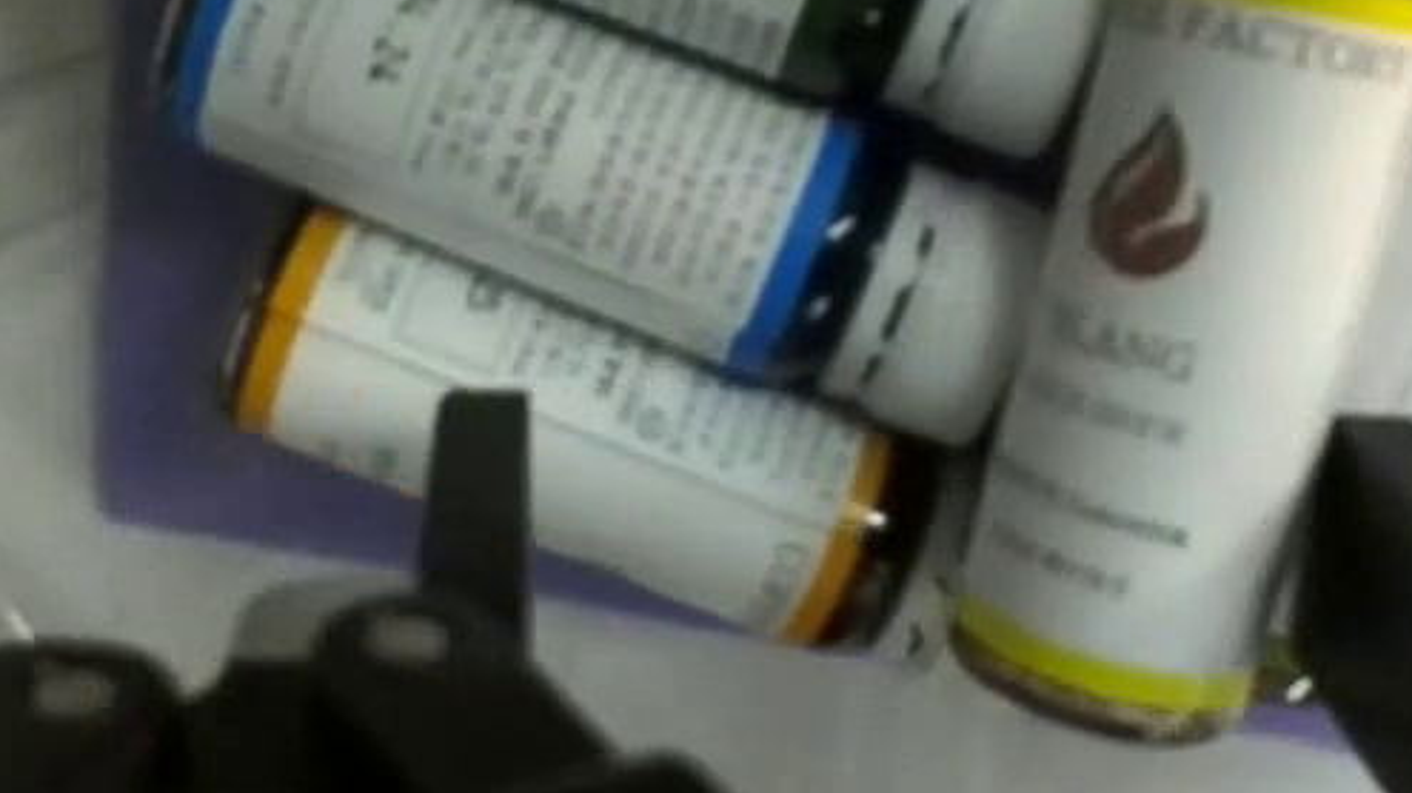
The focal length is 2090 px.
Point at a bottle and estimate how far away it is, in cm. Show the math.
Location: (1279, 21)
Endpoints: (1070, 162), (1379, 253)
Size in pixels = √((1379 − 1070)² + (253 − 162)²) = 322 px
True size ≈ 2.3 cm
Distance from the camera = focal length × true size / size in pixels = 2090 × 2.3 / 322 = 14.9 cm
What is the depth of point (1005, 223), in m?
0.171
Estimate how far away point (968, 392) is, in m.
0.172
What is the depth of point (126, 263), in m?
0.215
